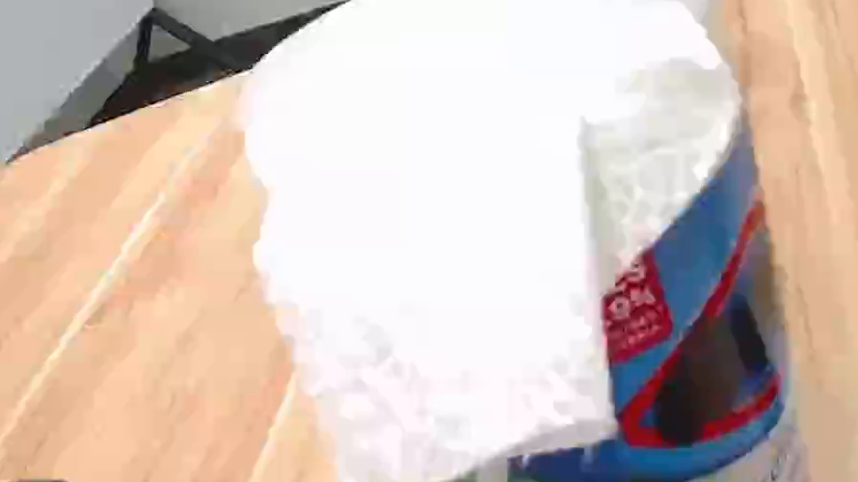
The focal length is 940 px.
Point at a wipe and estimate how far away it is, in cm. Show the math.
Location: (476, 140)
Endpoints: (258, 273), (729, 144)
Size in the image = √((729 − 258)² + (273 − 144)²) = 488 px
Real size ≈ 8.5 cm
Distance = focal length × real size / size in the image = 940 × 8.5 / 488 = 16.4 cm
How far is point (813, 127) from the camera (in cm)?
46.7
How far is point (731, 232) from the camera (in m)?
0.182
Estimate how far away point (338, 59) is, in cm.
21.1
